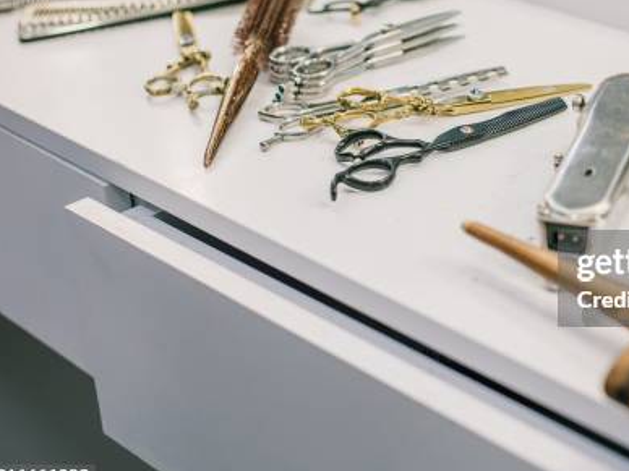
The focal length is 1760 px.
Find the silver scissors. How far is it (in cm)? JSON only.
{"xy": [362, 54], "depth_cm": 125.9}
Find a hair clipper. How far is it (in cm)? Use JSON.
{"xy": [611, 154], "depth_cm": 105.4}
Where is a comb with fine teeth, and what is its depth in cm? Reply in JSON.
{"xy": [125, 10], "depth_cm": 135.1}
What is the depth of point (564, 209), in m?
1.025
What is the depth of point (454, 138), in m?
1.149
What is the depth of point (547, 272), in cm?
100.7
